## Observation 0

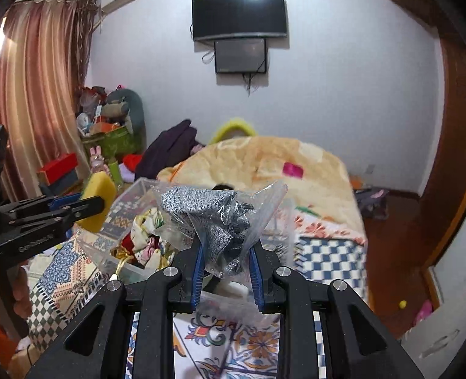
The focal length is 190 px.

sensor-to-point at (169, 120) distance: 1586 millimeters
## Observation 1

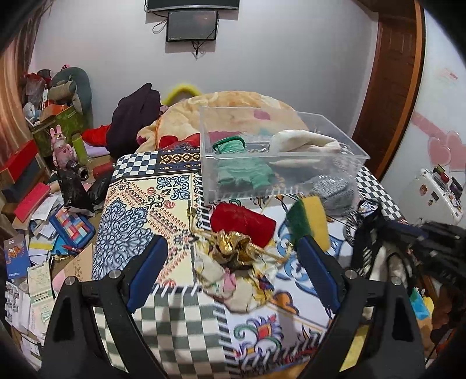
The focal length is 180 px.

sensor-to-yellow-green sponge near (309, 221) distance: 176 millimeters
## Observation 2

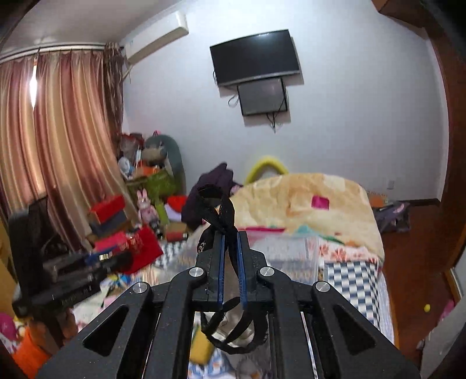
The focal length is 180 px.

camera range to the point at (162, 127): 1826 millimeters
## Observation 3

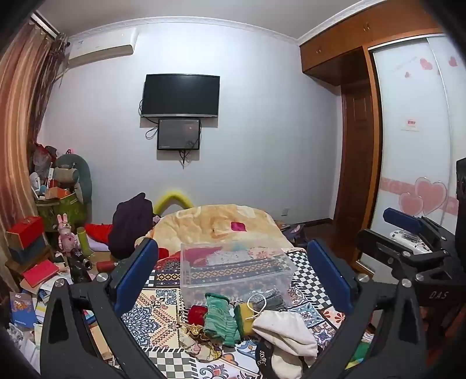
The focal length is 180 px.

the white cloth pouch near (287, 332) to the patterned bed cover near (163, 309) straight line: 258 millimeters
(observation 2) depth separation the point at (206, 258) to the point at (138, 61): 1455 millimeters
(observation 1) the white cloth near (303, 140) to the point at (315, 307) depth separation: 113 millimeters
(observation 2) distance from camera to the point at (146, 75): 1610 millimeters
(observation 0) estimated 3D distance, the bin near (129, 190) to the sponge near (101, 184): 108 millimeters
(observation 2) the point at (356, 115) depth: 1129 millimeters
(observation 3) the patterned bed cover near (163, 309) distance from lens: 301 millimeters
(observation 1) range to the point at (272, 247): 175 millimeters
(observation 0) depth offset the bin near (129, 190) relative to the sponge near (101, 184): 105 millimeters
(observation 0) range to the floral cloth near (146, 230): 205 millimeters
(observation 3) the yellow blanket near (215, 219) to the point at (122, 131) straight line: 1260 millimeters
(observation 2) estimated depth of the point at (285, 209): 758 millimeters
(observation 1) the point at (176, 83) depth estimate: 1291 millimeters
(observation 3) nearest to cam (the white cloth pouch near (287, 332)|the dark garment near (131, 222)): The white cloth pouch
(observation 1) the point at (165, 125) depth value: 676 millimeters
